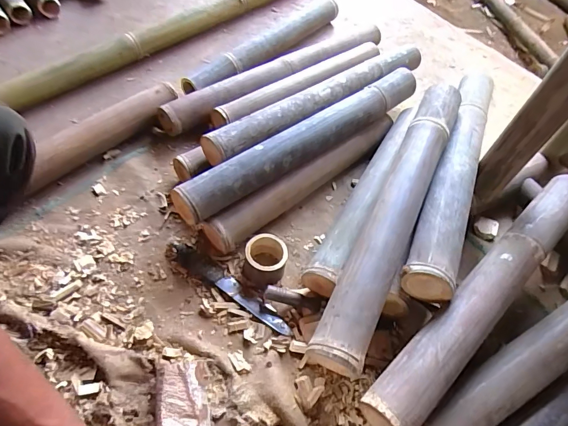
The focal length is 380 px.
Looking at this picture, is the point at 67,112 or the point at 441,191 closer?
the point at 441,191

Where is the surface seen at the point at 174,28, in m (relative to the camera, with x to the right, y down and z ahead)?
(-0.303, -0.510, 1.045)

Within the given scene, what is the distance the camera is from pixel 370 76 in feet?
2.902

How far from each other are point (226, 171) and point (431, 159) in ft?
1.266

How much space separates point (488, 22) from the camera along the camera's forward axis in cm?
175.3

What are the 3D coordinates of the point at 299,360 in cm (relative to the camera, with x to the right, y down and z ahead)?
(2.5, 24.3, 62.0)

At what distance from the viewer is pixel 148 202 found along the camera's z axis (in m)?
0.769

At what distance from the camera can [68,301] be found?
2.090ft

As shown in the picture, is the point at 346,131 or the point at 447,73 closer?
the point at 346,131

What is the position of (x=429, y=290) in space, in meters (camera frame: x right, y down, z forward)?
(0.227, 0.122, 0.590)

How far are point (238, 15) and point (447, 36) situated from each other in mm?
690

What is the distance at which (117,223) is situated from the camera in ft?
2.421

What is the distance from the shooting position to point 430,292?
0.590 metres

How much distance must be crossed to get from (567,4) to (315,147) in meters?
2.072

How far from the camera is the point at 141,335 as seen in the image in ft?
2.010

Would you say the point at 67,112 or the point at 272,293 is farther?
the point at 67,112

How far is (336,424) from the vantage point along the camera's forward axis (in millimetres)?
567

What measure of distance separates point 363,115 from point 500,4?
1484 mm

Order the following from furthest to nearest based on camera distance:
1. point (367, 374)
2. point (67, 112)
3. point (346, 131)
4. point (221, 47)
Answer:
point (221, 47), point (67, 112), point (346, 131), point (367, 374)

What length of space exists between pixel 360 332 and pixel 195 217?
32.6cm

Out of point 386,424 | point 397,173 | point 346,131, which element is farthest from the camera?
point 346,131

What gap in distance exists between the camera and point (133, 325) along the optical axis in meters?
0.626

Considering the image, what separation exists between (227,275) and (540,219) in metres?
0.572
